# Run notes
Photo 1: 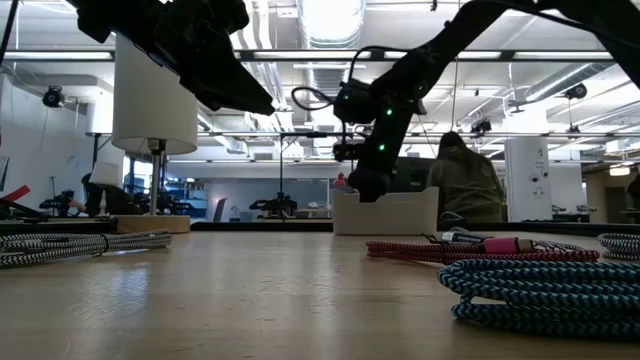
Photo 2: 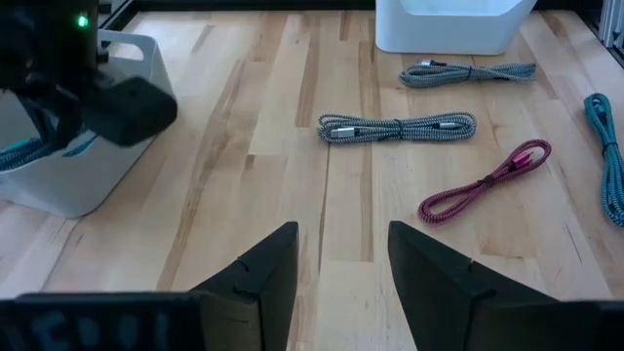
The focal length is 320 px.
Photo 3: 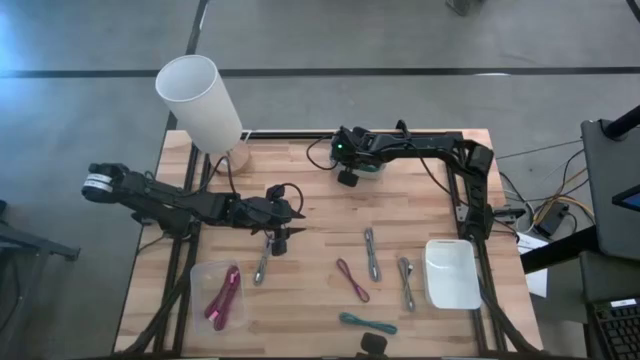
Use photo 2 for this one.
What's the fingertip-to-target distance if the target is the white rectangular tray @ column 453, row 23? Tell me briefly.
400 mm in a straight line.
